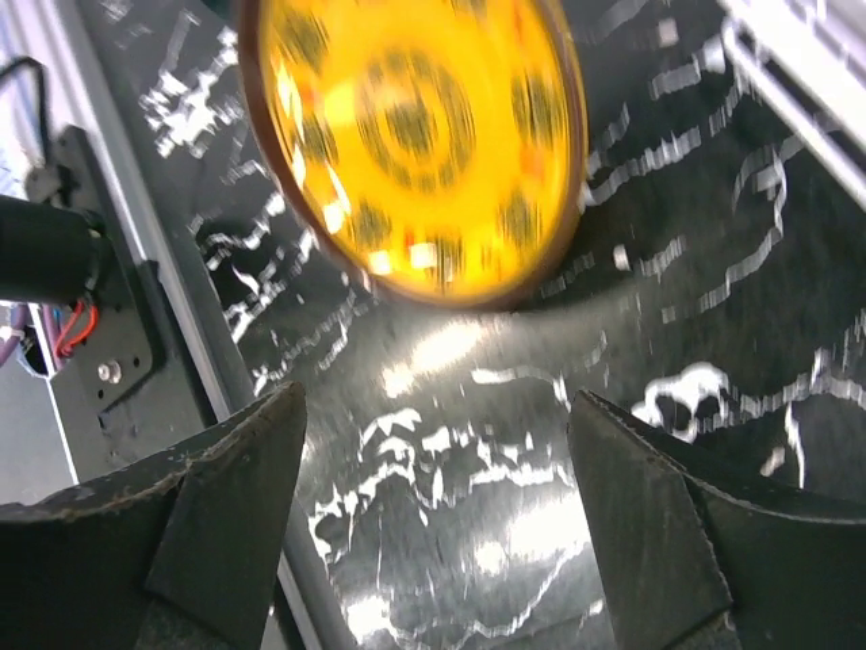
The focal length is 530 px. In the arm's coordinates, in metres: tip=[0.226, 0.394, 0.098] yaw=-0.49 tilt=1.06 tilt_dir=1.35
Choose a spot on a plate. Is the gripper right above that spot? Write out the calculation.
Plate: pixel (413, 136)
Going straight down, the gripper lands at: (521, 399)
Error right in the image ~ -0.022 m
Error up in the image ~ 0.099 m
Image right, in the arm's axes = (cos(yaw), sin(yaw)) = (cos(-0.49), sin(-0.49)) = (0.882, -0.471)
Image up, in the arm's axes = (-sin(yaw), cos(yaw)) = (0.471, 0.882)
Move = error right * image right + error up * image up = -0.022 * (0.882, -0.471) + 0.099 * (0.471, 0.882) = (0.027, 0.098) m
Goal = tip + move = (0.226, 0.394) + (0.027, 0.098) = (0.253, 0.492) m
Distance to move = sqrt(0.027**2 + 0.098**2) = 0.102 m
Lined up (within 0.02 m)? 0.102 >= 0.02, so no
